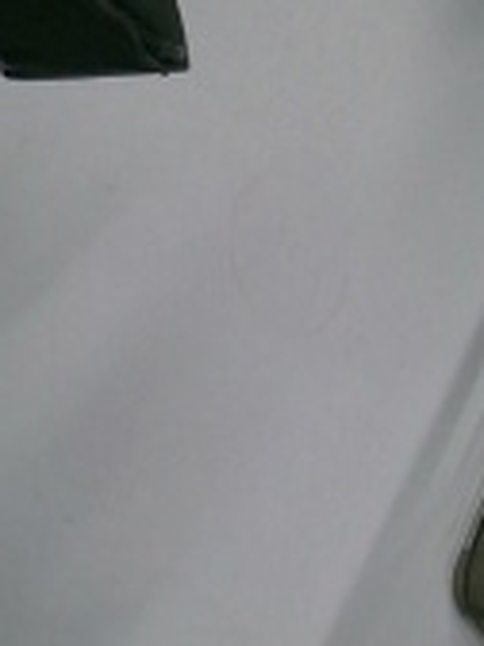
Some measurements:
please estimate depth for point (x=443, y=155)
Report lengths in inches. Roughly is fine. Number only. 10
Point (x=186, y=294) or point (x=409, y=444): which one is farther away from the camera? point (x=409, y=444)
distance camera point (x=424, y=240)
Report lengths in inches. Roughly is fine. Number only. 9
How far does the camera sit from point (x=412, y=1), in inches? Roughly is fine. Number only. 10
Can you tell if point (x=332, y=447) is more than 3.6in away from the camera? yes
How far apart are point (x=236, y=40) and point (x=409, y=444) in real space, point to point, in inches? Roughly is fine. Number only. 4
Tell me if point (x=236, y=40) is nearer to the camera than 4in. no
